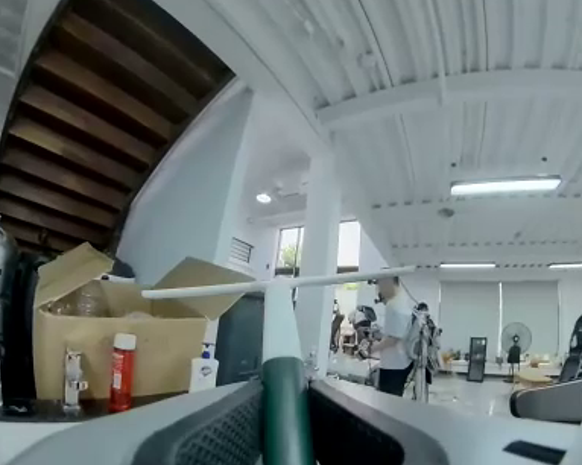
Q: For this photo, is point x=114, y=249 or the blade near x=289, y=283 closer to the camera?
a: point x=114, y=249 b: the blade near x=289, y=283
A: b
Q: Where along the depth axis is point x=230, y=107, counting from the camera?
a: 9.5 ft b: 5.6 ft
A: b
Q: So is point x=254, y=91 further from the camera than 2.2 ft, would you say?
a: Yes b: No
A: a
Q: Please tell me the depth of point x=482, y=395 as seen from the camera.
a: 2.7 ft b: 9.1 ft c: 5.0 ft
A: b
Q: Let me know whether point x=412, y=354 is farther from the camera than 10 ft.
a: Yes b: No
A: b
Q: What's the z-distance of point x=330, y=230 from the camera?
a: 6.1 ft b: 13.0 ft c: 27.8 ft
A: a
